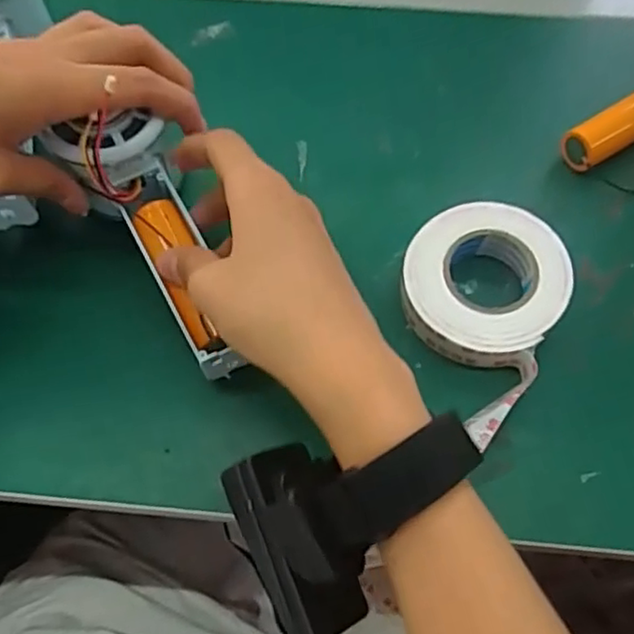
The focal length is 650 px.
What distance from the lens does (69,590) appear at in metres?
0.402

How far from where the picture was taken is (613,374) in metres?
0.298

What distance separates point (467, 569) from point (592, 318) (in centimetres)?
15.2

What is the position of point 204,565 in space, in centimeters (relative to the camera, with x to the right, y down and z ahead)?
(-7.9, 17.5, 44.4)

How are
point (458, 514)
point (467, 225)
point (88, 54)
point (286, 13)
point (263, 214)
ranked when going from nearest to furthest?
1. point (458, 514)
2. point (263, 214)
3. point (88, 54)
4. point (467, 225)
5. point (286, 13)

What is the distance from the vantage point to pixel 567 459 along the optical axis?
0.282 m

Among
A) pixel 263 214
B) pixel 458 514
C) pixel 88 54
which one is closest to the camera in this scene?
pixel 458 514

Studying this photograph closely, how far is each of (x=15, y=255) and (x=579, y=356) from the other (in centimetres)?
27.8

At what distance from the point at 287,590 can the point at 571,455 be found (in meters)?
0.143

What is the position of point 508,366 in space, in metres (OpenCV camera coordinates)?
(0.089, 0.024, 0.300)

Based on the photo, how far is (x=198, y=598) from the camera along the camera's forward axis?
408mm

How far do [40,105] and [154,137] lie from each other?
4.9 centimetres

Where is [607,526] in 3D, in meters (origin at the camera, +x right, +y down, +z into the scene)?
(0.124, 0.089, 0.268)

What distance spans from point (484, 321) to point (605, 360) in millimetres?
62

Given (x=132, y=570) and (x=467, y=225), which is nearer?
(x=467, y=225)

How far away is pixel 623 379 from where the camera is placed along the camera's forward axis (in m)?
0.297

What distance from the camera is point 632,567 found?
727mm

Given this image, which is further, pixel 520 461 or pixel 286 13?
pixel 286 13

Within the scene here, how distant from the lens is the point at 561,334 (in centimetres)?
30.3

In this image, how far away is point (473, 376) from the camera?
30.2 centimetres

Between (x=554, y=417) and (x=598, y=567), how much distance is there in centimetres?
54.1

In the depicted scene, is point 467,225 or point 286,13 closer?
point 467,225

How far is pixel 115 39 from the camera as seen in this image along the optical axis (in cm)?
28.2
